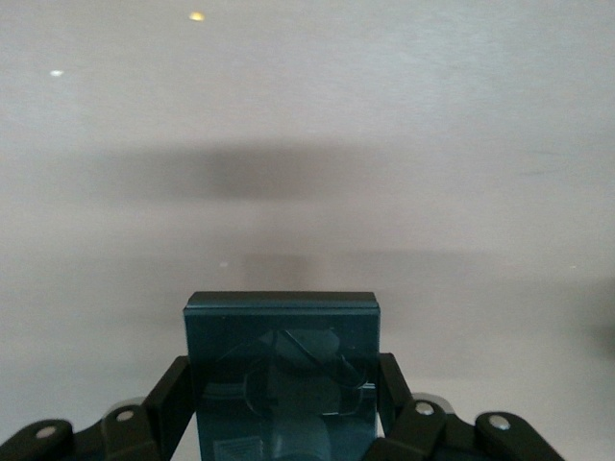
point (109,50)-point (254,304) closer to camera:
Point (254,304).
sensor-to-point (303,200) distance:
21.1 centimetres.
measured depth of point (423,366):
24.0 centimetres.
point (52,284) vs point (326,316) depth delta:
10.2 centimetres.
